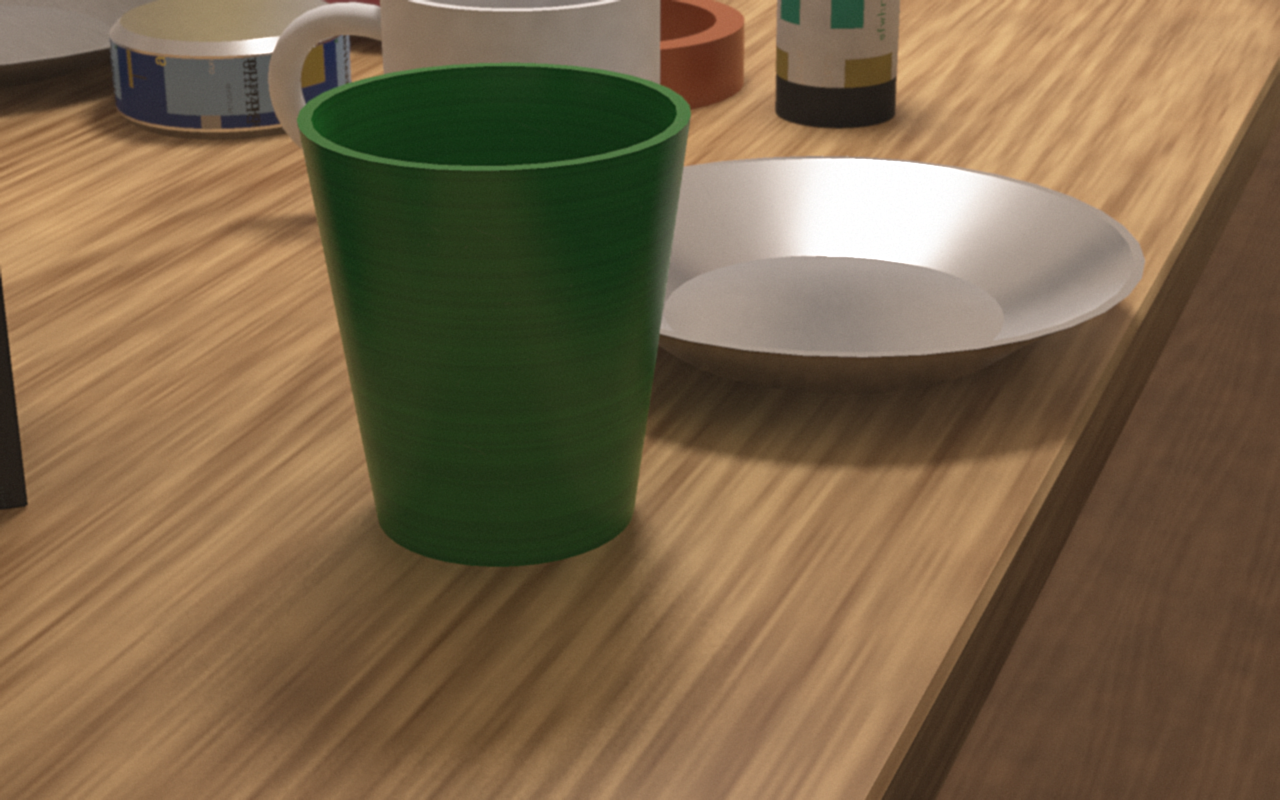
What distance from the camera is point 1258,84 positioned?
2.896ft

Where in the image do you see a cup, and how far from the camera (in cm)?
[499,295], 48.0 cm

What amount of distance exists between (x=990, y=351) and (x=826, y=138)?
0.252 m

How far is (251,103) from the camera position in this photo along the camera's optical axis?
0.812 metres

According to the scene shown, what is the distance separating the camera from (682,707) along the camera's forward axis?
0.457 metres

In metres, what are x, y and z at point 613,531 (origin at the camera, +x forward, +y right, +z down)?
(0.525, -0.006, 0.030)

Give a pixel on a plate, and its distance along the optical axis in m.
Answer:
(878, 271), 0.679 m

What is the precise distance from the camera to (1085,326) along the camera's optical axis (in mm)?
648

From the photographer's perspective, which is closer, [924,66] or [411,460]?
[411,460]

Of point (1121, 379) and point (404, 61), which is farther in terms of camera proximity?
point (404, 61)

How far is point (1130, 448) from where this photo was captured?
7.814ft

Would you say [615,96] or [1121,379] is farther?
[1121,379]

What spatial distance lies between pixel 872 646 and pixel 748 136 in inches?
14.58

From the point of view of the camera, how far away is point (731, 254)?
688 mm

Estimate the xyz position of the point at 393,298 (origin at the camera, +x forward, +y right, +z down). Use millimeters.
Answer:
(486, -51, -21)

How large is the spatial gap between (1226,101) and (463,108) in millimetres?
412

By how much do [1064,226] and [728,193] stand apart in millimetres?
102

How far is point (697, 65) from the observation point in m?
0.848

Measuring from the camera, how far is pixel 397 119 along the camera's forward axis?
53.5 cm
